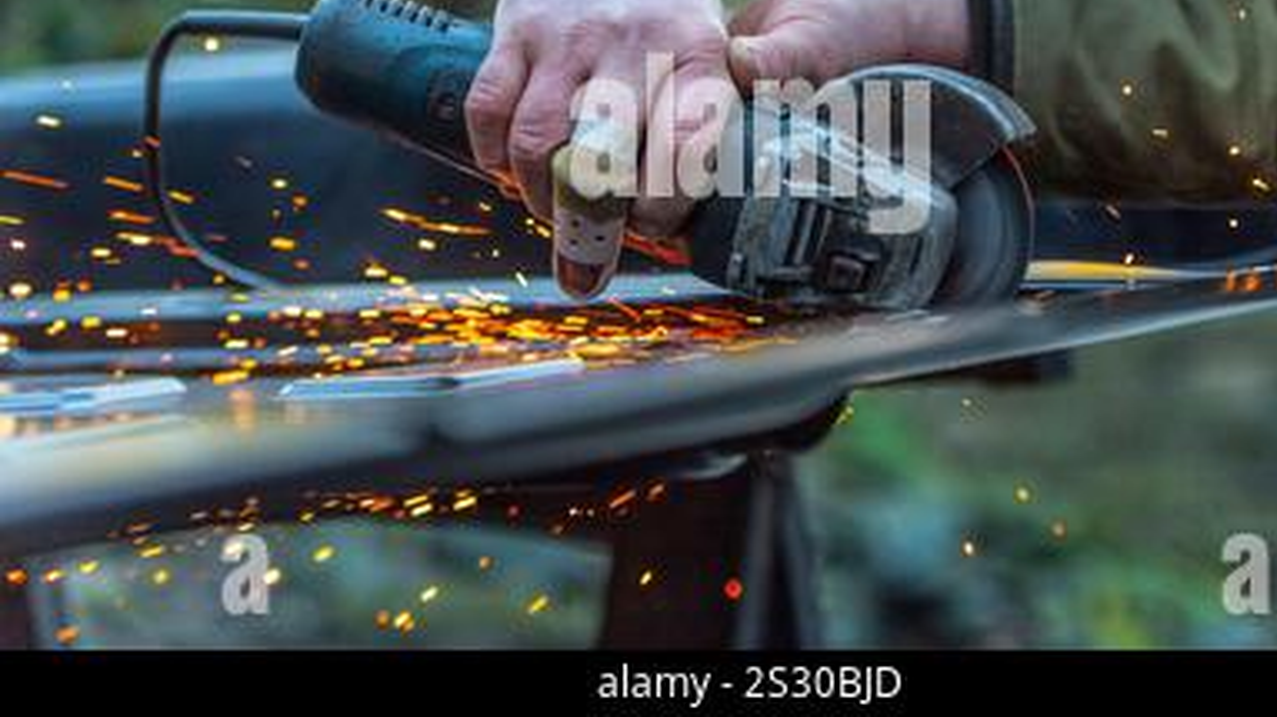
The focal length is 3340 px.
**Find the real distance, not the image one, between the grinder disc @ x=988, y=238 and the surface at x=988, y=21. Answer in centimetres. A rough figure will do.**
~16 centimetres

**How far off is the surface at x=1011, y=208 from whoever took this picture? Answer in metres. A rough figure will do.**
Estimated at 1.37 metres.

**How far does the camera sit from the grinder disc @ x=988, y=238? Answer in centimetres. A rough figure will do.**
About 136 centimetres.

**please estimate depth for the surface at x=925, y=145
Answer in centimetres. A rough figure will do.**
About 136 centimetres.

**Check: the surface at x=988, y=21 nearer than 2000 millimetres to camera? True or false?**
true

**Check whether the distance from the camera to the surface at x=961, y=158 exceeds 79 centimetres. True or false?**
true

